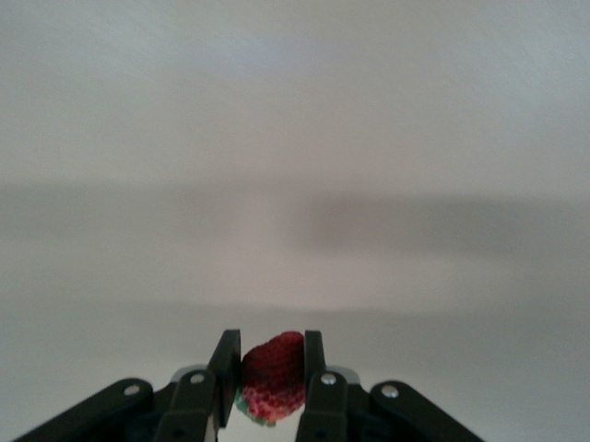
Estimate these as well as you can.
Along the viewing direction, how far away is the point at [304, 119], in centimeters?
18.6 cm
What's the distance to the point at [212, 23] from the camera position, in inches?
6.9 in
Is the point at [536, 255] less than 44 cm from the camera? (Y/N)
Y
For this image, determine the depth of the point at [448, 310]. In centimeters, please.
21.1 cm
